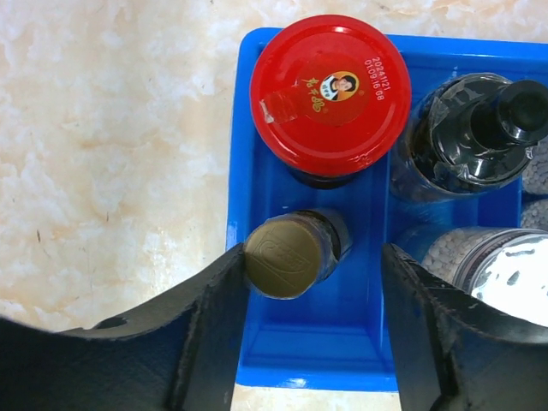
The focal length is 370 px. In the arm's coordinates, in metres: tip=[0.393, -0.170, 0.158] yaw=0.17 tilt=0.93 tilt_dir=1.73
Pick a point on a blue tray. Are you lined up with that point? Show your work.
Blue tray: pixel (315, 346)
Going straight down, the gripper lands at: (315, 253)
Offset right in the picture ≈ 0.003 m
Offset up in the picture ≈ -0.066 m
Picture right, in the arm's axes = (cos(yaw), sin(yaw)) = (cos(0.17), sin(0.17)) = (0.986, 0.169)
Picture up, in the arm's axes = (-sin(yaw), cos(yaw)) = (-0.169, 0.986)
Move = offset right × picture right + offset up × picture up = 0.003 × (0.986, 0.169) + (-0.066) × (-0.169, 0.986) = (0.014, -0.065) m
New position = tip + move = (0.393, -0.170) + (0.014, -0.065) = (0.407, -0.235) m
Distance to move = √(0.014² + (-0.065)²) = 0.066 m
Lined up (within 0.02 m)? 0.066 ≥ 0.02, so no
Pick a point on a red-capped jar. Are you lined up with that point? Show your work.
Red-capped jar: pixel (330, 79)
Going straight down, the gripper lands at: (315, 253)
Offset right in the picture ≈ 0.006 m
Offset up in the picture ≈ 0.070 m
Picture right, in the arm's axes = (cos(yaw), sin(yaw)) = (cos(0.17), sin(0.17)) = (0.986, 0.169)
Picture up, in the arm's axes = (-sin(yaw), cos(yaw)) = (-0.169, 0.986)
Move = offset right × picture right + offset up × picture up = 0.006 × (0.986, 0.169) + 0.070 × (-0.169, 0.986) = (-0.006, 0.070) m
New position = tip + move = (0.393, -0.170) + (-0.006, 0.070) = (0.387, -0.100) m
Distance to move = √((-0.006)² + 0.070²) = 0.070 m
Lined up (within 0.02 m)? 0.070 ≥ 0.02, so no
